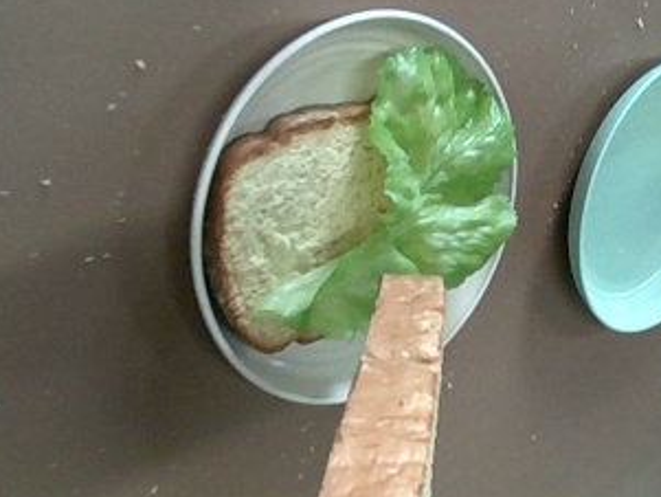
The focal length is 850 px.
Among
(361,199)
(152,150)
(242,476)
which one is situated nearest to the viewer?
(152,150)

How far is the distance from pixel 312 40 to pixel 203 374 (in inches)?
6.69

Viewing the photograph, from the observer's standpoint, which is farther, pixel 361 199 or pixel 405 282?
pixel 361 199

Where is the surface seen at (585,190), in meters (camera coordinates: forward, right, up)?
(0.536, 0.162, 0.037)

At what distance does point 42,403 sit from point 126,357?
42 mm

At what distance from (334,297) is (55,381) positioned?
0.439 ft

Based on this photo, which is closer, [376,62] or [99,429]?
[99,429]

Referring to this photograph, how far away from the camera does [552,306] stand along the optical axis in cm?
59.2

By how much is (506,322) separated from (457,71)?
0.624 feet

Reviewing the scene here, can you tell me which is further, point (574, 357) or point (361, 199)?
point (574, 357)

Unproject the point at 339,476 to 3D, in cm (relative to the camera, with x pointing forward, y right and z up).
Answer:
(14.4, 0.1, -3.9)

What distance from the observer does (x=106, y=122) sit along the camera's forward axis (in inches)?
14.48

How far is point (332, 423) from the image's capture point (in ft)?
1.629

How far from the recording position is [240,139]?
0.389m

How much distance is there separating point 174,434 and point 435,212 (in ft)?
0.575

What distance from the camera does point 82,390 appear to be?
394 millimetres

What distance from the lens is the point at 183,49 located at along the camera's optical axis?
37.8cm

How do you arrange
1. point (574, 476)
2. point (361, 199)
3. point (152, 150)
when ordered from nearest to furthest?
1. point (152, 150)
2. point (361, 199)
3. point (574, 476)

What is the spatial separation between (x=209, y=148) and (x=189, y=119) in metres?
0.016

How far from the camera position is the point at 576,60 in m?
0.529

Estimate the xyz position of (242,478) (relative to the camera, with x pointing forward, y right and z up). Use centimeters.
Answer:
(46.6, -4.8, -12.7)

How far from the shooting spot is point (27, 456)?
38.7 centimetres

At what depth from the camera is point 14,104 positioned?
345 millimetres
